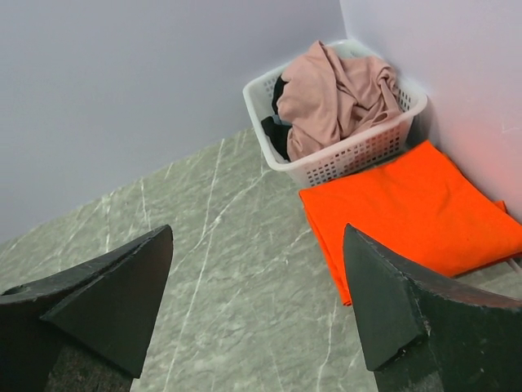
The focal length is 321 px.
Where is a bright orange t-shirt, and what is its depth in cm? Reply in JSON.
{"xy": [412, 214], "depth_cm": 42.3}
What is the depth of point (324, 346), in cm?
40.2
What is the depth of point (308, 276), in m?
0.475
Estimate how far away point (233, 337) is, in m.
0.454
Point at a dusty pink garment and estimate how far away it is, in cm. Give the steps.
Position in the image: (334, 93)
Edges: (262, 119), (391, 65)
Apparent size = sqrt((391 - 262)^2 + (119 - 65)^2) = 140 px
Actual size: about 24.3 cm
Depth = focal length * actual size / apparent size = 321 * 24.3 / 140 = 55.7 cm
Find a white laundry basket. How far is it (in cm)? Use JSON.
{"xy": [350, 159], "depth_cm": 52.7}
